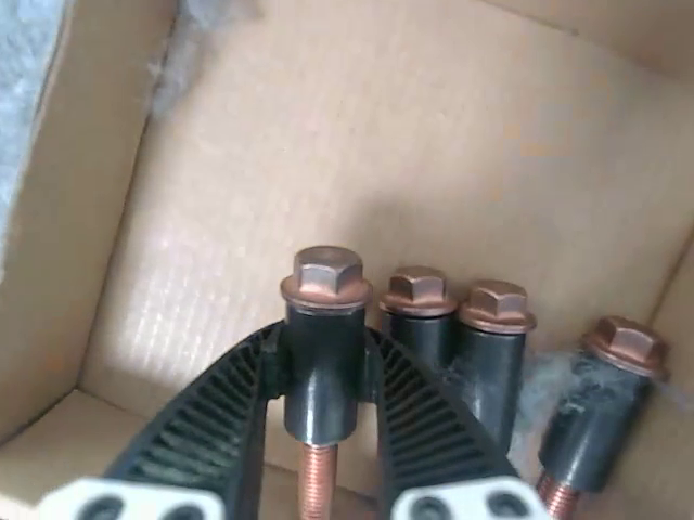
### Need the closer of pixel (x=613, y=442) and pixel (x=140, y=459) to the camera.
Pixel (x=140, y=459).

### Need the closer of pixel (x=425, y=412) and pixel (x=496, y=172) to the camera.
Pixel (x=425, y=412).

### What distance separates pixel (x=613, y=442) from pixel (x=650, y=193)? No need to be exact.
Approximately 7 centimetres.

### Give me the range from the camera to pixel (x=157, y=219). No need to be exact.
Approximately 15 centimetres.

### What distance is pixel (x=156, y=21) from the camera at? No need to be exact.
Approximately 13 centimetres.

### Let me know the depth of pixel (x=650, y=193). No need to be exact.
Approximately 14 centimetres.

